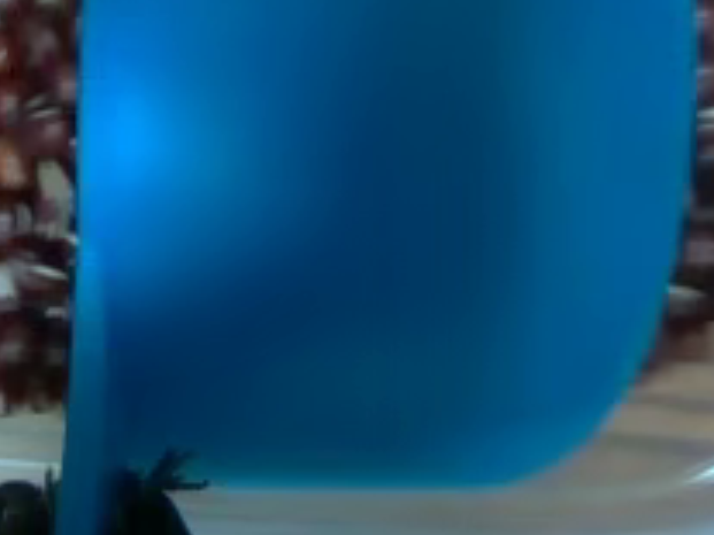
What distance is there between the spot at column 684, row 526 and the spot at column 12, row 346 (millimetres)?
Around 134 millimeters

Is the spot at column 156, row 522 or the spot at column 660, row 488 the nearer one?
The spot at column 156, row 522

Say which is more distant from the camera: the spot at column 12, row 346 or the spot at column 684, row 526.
The spot at column 684, row 526

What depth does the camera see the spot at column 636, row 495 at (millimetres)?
Around 222 millimeters

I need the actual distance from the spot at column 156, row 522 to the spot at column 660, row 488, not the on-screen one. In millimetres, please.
Around 154 millimeters

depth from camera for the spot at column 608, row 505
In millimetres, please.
Around 221 millimeters

